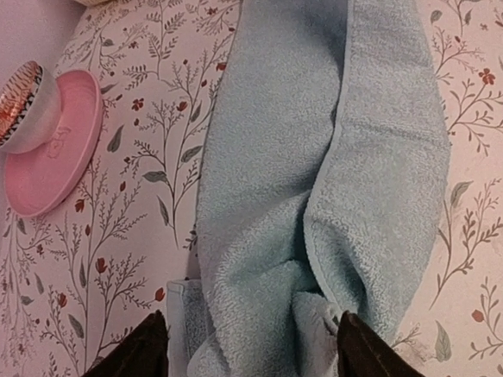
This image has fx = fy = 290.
How far would the fingers have to move in a straight line to touch the pale blue towel at (326,160)?
A) 5.5cm
B) 12.0cm
Answer: B
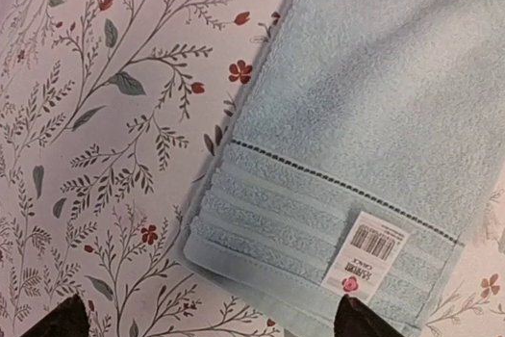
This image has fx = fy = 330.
How far would the fingers have to move in a straight line to touch the towel at (381,108)?
A) 24.1cm
B) 14.5cm
Answer: B
